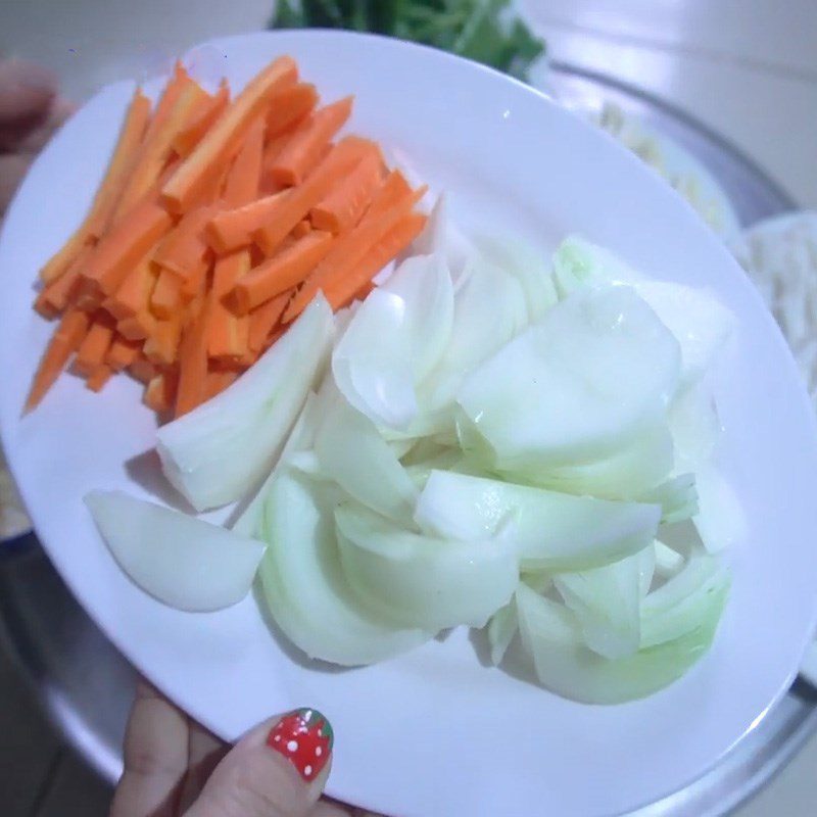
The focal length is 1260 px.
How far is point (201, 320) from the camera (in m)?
0.34
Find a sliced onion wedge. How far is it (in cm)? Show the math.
Location: (535, 520)
Edge pixels: (419, 501), (652, 540)
Size in pixels = √((652 − 419)² + (540 − 501)²) = 236 px
Real size ≈ 5.8 cm
Distance from the camera = focal length × real size / size in pixels = 1260 × 5.8 / 236 = 31.0 cm
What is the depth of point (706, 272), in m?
0.38
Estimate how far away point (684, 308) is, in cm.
35.0
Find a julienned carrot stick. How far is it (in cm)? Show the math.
Location: (103, 190)
Edge pixels: (50, 282), (148, 100)
Size in pixels = √((148 − 50)² + (282 − 100)²) = 207 px
Real size ≈ 5.8 cm
Distance from the camera = focal length × real size / size in pixels = 1260 × 5.8 / 207 = 35.3 cm
